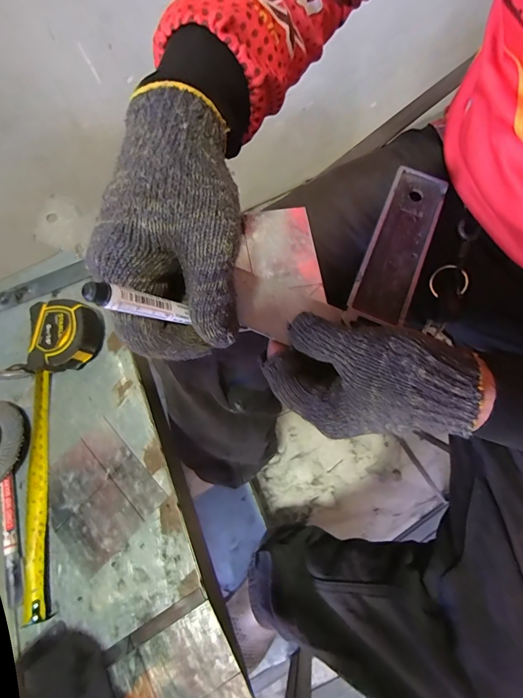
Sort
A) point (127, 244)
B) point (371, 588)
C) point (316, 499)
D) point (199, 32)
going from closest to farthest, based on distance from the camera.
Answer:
point (127, 244)
point (199, 32)
point (371, 588)
point (316, 499)

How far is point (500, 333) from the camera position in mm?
323

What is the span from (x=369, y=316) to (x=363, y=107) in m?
0.874

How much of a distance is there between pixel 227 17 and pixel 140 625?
0.444 metres

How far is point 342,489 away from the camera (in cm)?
82.0

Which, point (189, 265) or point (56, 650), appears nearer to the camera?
point (189, 265)

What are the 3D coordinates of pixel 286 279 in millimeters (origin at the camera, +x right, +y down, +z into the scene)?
(20, -56, 289)

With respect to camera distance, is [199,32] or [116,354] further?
[116,354]

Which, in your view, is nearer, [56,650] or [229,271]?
[229,271]

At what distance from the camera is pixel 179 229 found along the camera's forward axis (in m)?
0.183

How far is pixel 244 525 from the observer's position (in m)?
0.688

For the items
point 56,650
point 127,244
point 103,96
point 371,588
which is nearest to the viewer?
point 127,244

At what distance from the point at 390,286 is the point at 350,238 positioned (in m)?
0.054

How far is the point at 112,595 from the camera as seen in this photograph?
0.321 meters

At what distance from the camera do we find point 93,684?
29.8cm

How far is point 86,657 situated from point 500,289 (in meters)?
0.479

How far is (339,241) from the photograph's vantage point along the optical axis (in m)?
0.304

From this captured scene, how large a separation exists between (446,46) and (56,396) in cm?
106.8

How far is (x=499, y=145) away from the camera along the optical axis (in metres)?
0.269

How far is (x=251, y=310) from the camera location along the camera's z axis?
0.279 metres

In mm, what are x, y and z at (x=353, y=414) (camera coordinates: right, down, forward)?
(60, 43, 235)

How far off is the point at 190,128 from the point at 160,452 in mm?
281

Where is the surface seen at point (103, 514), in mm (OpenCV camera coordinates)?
(-150, 157, 343)
